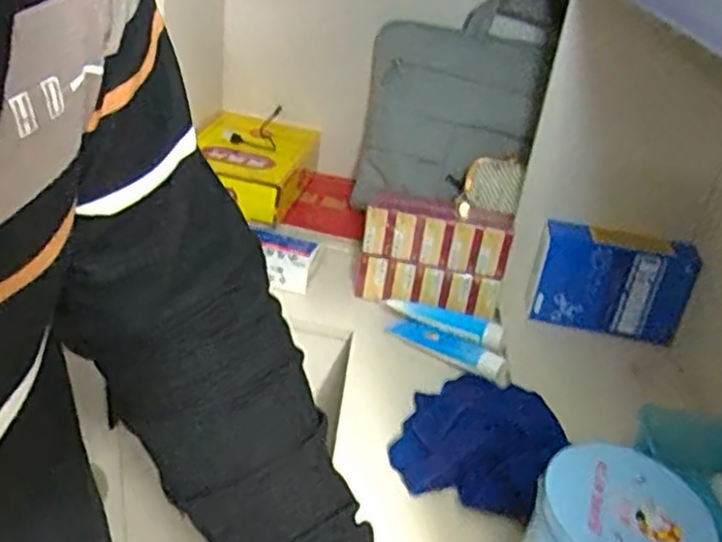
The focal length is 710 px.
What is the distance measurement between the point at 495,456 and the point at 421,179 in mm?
406

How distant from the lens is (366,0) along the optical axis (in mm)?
910

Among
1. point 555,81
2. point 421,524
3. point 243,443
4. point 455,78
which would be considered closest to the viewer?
point 243,443

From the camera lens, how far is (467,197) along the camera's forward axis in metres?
0.856

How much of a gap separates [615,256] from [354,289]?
29.7 cm

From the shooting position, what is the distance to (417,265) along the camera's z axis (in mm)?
798

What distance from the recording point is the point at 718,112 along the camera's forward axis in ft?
2.188

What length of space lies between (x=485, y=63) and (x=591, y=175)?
204 millimetres

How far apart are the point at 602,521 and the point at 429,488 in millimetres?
193

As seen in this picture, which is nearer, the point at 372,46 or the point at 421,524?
the point at 421,524

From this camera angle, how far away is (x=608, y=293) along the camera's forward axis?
0.781m

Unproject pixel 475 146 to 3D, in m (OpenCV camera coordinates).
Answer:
(0.146, -0.159, 0.908)

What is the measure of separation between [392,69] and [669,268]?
0.412 meters

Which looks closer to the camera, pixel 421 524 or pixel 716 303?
pixel 421 524

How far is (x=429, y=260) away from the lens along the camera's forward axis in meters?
0.809

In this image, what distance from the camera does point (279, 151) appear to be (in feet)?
3.096

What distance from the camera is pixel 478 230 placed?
0.780 metres

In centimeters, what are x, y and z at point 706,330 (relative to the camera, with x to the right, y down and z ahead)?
(38.8, 6.6, 79.8)

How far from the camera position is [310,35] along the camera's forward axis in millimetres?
952

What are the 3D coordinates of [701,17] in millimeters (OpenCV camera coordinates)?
(185, -138, 386)

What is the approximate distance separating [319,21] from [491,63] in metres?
0.237

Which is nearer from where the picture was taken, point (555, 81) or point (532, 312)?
point (555, 81)

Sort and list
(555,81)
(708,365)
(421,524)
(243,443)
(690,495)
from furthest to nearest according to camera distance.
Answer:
1. (708,365)
2. (555,81)
3. (421,524)
4. (690,495)
5. (243,443)
